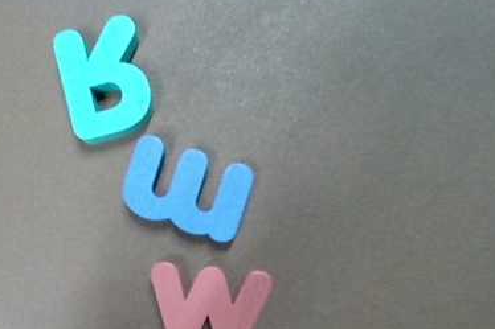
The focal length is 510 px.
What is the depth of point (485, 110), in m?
0.154
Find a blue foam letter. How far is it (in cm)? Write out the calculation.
Position in the image: (102, 72)
Endpoints: (96, 44), (118, 136)
Apparent size = sqrt((118 - 96)^2 + (136 - 44)^2) = 95 px
True size ≈ 2.9 cm
Distance = focal length * true size / apparent size = 510 * 2.9 / 95 = 15.6 cm
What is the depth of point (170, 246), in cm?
16.0
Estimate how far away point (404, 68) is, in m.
0.155
